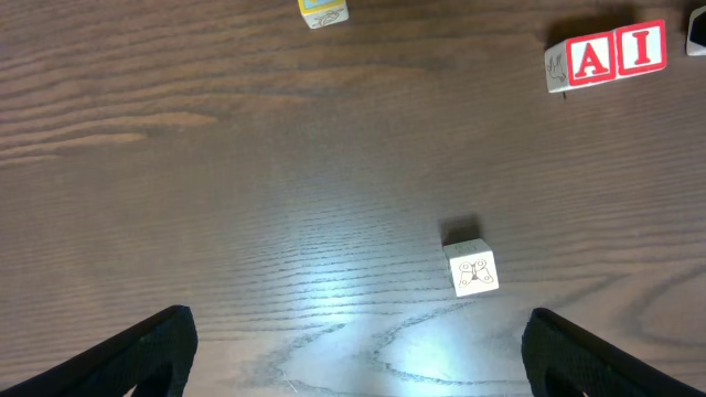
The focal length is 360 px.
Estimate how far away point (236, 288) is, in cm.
29.6
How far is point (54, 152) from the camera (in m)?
0.288
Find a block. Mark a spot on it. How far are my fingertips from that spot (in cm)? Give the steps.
Where the fingertips would meet: at (352, 325), depth ~ 9.5 cm
Block: at (469, 254), depth ~ 24.7 cm
Forward = object depth - fingertip depth = 24.7 - 9.5 = 15.2 cm
Right of the fingertips ~ 7.9 cm
Down from the fingertips ~ 0.4 cm
Total distance = sqrt(forward**2 + right**2 + down**2) = sqrt(15.2**2 + 7.9**2 + 0.4**2) = 17.1 cm
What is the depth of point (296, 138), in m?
0.273
